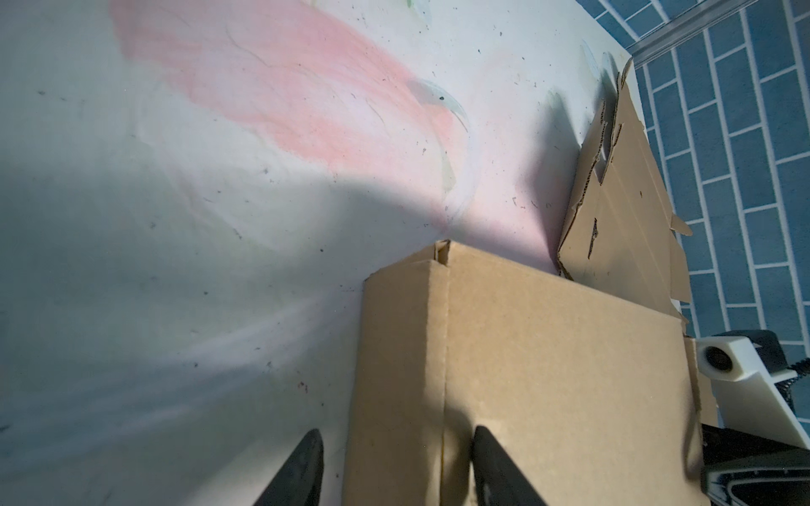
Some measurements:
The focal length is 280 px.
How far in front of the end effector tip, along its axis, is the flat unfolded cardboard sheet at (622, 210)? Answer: approximately 30.9 centimeters
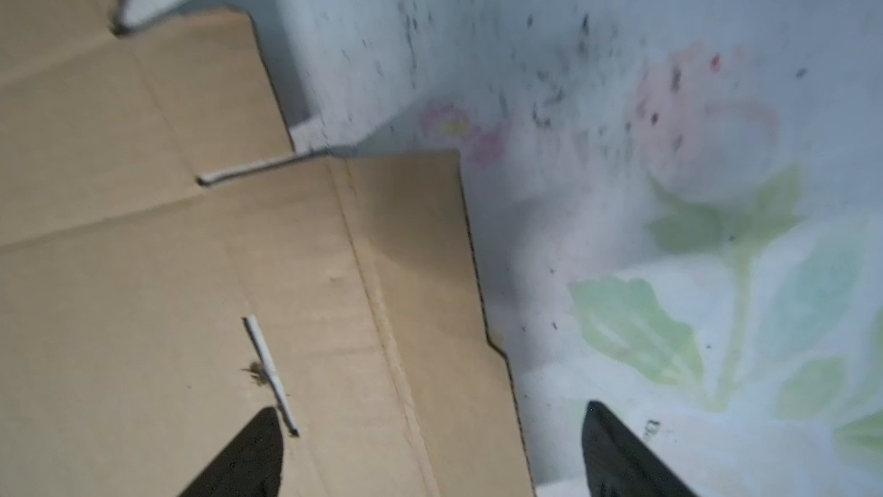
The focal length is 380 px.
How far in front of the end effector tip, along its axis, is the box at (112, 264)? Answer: approximately 6.8 centimeters
